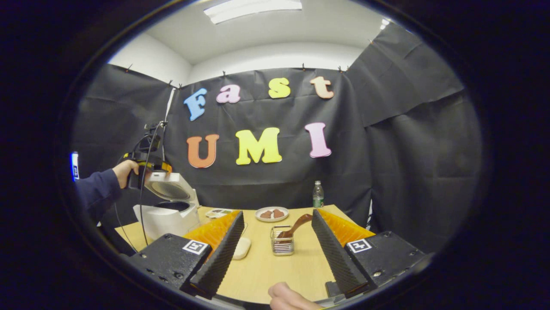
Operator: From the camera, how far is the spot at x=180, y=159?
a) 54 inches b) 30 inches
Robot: b
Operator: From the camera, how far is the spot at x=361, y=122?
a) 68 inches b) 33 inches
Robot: b
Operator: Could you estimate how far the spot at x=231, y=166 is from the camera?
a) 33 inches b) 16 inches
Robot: a
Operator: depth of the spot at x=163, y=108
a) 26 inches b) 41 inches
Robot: a
